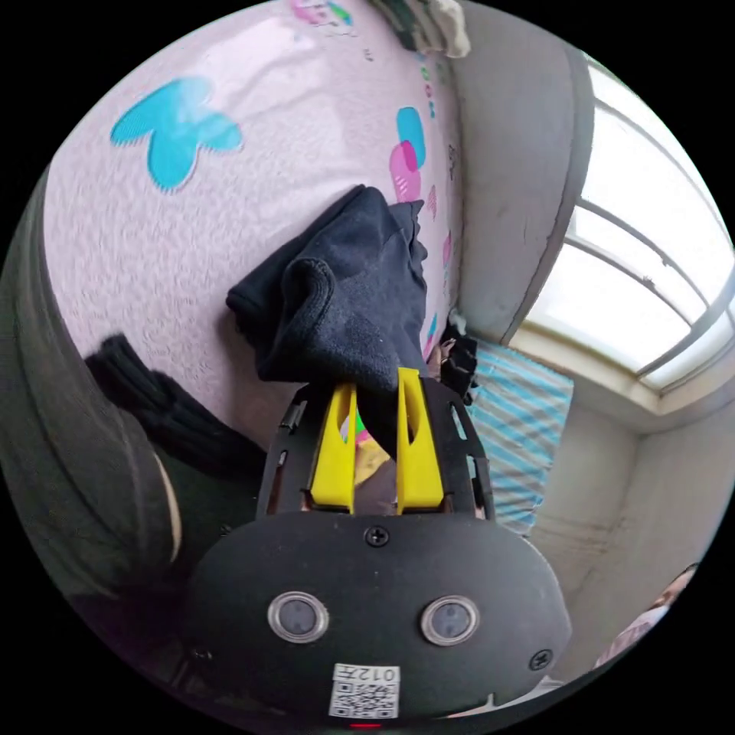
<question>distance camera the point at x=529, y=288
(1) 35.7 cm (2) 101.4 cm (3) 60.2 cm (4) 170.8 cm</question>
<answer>2</answer>
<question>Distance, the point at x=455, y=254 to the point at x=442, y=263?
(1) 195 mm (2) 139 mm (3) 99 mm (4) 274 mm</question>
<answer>4</answer>
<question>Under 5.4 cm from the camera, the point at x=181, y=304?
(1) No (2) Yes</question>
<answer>1</answer>
